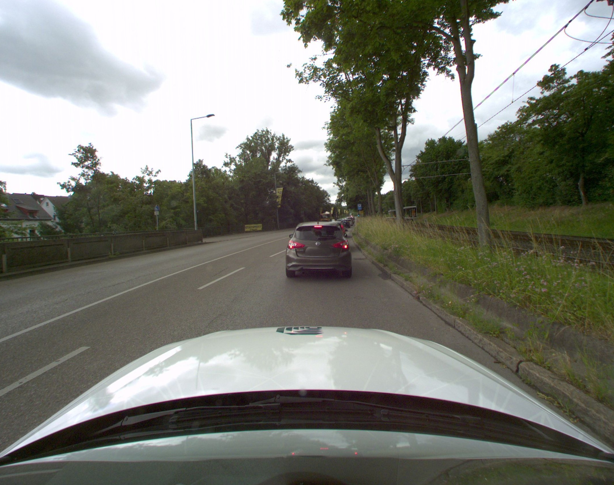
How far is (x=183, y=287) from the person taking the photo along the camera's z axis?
657 cm

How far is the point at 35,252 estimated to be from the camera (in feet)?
29.0

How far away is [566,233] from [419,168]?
3334 cm

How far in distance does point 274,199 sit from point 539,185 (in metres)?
33.1

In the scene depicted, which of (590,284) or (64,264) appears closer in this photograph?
(590,284)

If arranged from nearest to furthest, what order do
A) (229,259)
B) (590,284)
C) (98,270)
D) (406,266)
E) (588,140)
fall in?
(590,284) → (406,266) → (98,270) → (229,259) → (588,140)

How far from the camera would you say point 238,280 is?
23.9 feet

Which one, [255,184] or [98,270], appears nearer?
[98,270]

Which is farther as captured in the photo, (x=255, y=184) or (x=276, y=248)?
(x=255, y=184)

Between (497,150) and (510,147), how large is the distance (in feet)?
21.5

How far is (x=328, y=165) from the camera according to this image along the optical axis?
82.7 feet

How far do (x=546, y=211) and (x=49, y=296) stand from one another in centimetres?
3039

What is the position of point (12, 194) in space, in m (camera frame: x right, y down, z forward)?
(-16.47, -2.64, 14.61)

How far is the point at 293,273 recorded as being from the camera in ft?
24.9

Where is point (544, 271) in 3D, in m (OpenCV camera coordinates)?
(3.06, 0.36, 3.78)

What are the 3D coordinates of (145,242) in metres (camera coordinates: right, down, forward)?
(-8.68, -0.01, 14.46)

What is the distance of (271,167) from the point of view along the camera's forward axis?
54.7 metres

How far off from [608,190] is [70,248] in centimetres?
2948

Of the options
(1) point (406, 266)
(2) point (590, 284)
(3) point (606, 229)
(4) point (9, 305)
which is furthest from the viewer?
(3) point (606, 229)

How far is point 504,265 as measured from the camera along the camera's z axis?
14.0ft

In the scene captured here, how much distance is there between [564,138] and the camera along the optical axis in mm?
18532

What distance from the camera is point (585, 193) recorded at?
1950 centimetres

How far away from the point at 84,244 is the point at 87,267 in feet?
5.51
